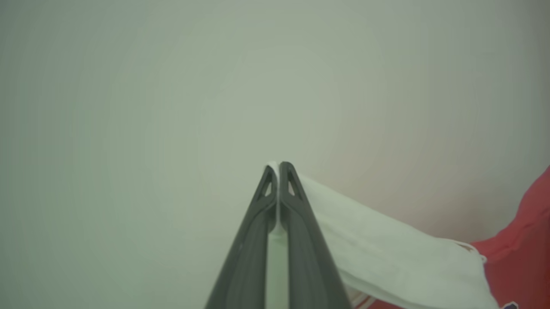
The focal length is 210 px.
**What distance is pixel (113,226) from the camera at, in metres?**
0.205 metres

**Which one is closer to the lens, pixel (286,111) or pixel (111,226), in this image?**
Pixel (111,226)

**camera distance: pixel (65,263) less than pixel (47,106)?**
Yes

**So how far away from us is pixel (128,294) in this picture, in metres?**
0.204 metres

